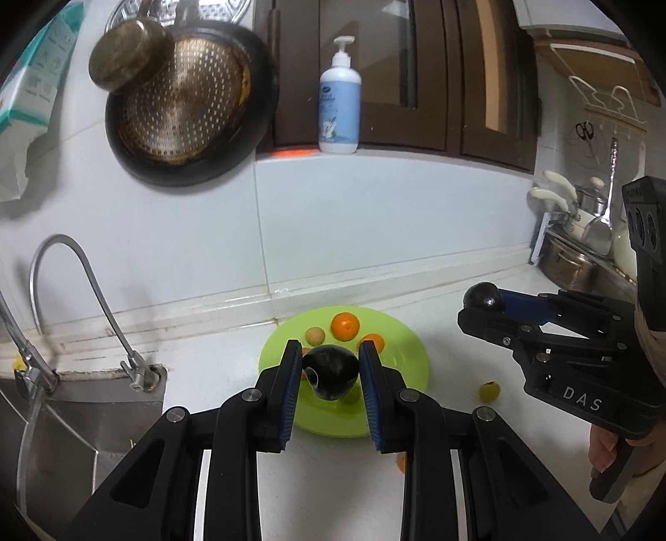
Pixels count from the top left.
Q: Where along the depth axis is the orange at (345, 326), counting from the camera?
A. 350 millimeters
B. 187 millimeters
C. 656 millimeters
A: A
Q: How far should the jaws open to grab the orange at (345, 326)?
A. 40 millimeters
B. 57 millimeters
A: A
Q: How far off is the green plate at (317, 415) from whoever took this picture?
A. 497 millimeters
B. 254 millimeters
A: B
